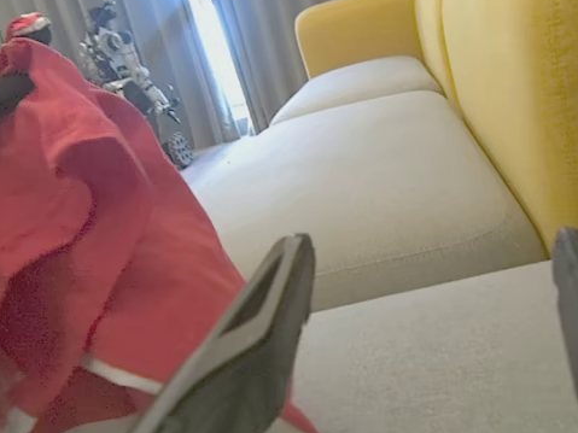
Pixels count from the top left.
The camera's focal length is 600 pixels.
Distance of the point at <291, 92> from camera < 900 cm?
Yes
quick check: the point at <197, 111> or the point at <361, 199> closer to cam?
point at <361, 199>
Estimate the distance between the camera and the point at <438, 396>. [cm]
33.0
